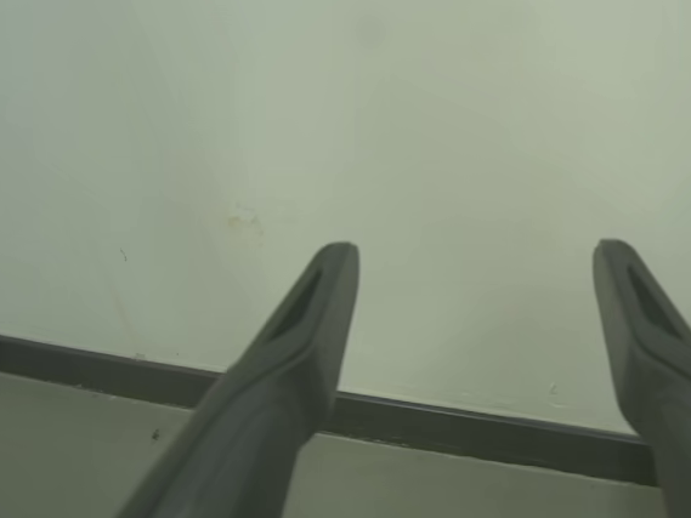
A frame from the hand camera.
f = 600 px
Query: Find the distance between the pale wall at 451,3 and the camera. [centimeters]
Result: 32.9 cm
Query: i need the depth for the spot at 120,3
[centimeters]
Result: 43.5 cm
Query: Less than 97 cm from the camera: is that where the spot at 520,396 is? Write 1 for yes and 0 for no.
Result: 1
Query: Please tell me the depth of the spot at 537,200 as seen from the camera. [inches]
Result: 14.3 in
